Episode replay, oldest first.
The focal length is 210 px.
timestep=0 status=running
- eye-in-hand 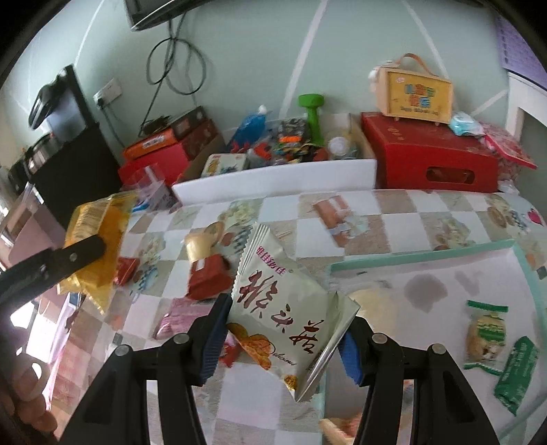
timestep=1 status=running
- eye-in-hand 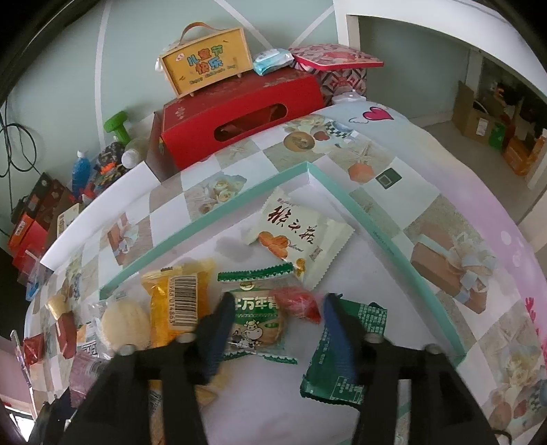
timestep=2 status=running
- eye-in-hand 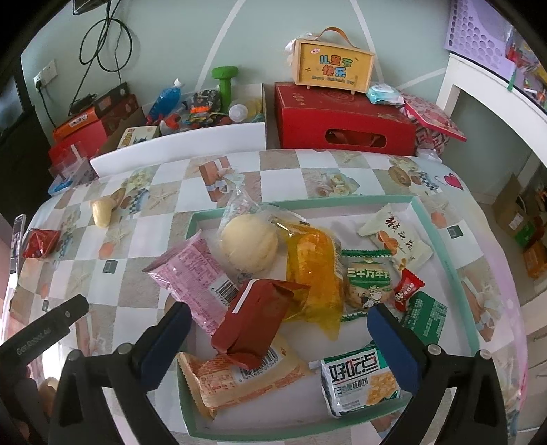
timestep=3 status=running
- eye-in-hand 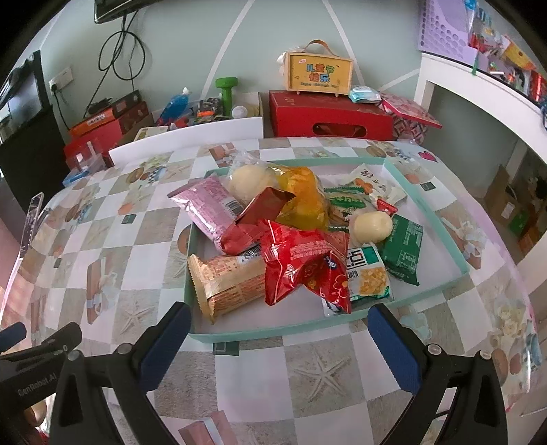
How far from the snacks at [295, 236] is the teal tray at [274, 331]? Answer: ~77 mm
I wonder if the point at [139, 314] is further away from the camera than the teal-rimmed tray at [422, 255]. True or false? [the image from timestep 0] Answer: true
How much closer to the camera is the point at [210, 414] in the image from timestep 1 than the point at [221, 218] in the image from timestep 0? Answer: 230 mm
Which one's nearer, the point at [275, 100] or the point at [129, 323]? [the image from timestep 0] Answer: the point at [129, 323]
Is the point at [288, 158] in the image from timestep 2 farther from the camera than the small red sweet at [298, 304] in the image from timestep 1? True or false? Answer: true
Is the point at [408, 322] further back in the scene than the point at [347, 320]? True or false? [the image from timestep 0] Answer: true
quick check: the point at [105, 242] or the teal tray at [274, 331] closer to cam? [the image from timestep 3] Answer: the teal tray at [274, 331]
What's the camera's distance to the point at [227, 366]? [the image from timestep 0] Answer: ~176 mm
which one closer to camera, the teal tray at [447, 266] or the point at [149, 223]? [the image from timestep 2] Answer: the teal tray at [447, 266]
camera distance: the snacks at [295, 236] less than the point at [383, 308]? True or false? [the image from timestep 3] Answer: false
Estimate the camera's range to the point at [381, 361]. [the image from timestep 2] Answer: ~130 mm
